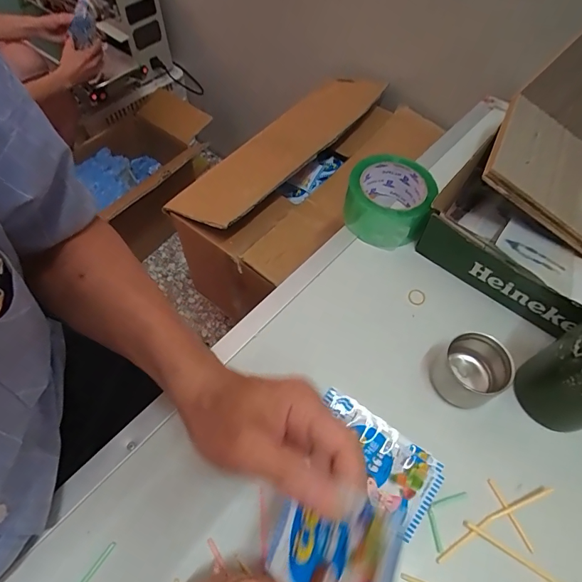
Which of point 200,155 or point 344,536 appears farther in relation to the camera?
point 200,155

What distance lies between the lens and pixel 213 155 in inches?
59.55

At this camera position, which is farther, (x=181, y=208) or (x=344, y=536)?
(x=181, y=208)

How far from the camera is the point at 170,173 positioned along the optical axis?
1.01 metres

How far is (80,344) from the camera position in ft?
1.48

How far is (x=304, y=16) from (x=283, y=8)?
10.4 centimetres

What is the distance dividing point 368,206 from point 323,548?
0.35m

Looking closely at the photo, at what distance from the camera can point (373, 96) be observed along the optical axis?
815mm

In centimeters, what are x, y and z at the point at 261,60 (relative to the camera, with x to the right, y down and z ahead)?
(-7.7, -60.1, 103.3)

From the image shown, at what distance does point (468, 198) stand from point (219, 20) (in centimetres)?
89.6

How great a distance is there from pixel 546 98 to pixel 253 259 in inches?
20.44

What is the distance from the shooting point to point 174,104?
1280 millimetres

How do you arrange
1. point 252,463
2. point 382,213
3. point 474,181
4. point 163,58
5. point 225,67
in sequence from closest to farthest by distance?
point 252,463
point 382,213
point 474,181
point 225,67
point 163,58

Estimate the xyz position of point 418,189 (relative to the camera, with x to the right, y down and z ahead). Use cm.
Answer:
(16.0, -12.7, 49.7)

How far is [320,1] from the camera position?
2.402 feet

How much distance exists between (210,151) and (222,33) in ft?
1.55

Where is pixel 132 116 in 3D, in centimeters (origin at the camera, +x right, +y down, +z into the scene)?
(-51.4, -56.7, 128.8)

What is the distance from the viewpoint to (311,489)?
0.732 ft

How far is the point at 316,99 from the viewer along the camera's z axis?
1.00 m

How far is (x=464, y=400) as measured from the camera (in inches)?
14.83

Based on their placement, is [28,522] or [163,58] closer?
[28,522]

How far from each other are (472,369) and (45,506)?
1.321 feet

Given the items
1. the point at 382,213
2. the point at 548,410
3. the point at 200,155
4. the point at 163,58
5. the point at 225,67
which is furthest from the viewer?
the point at 200,155
